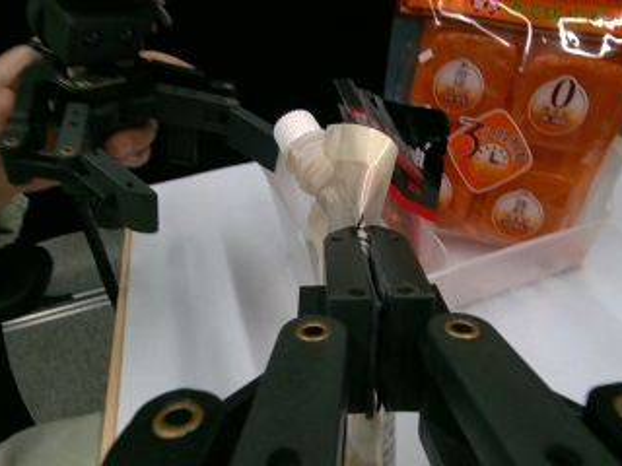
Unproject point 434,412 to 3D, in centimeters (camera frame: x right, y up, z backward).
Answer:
(2.2, -3.2, -7.4)

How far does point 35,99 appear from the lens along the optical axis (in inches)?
8.41

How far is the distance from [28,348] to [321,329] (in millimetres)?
1455

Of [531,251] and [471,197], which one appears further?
[471,197]

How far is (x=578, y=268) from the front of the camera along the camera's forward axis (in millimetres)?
317

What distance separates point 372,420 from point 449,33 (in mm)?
281

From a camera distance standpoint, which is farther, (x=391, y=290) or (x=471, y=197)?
(x=471, y=197)

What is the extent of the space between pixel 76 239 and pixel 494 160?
67.41 inches

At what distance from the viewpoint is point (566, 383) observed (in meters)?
0.245

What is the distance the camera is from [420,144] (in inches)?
9.19

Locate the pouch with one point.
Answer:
(345, 175)

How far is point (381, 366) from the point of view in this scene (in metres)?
0.083

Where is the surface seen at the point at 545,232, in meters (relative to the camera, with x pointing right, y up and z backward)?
(0.173, 0.001, -0.304)

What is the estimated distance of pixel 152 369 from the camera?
290mm

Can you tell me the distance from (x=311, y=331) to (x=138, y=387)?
0.251 metres

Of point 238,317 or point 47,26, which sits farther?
point 238,317

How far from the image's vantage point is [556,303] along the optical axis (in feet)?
0.960

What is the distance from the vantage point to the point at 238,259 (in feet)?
1.218
